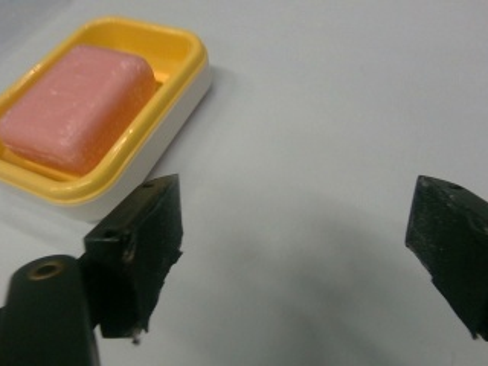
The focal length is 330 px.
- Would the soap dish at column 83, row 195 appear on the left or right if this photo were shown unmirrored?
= left
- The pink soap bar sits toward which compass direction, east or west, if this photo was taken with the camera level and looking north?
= west
